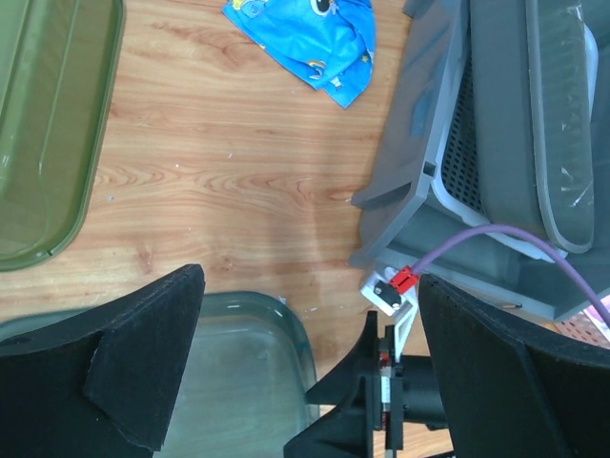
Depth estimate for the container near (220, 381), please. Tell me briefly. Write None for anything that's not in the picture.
The z-distance from the camera to the container near (220, 381) is 43.1 cm.
